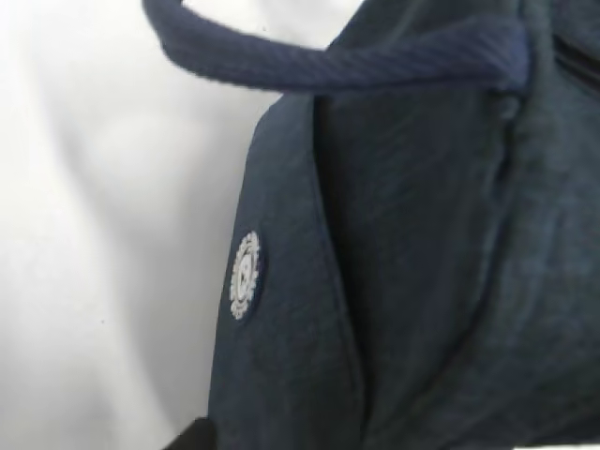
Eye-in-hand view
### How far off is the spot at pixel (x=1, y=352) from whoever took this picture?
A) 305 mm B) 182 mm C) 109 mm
B) 182 mm

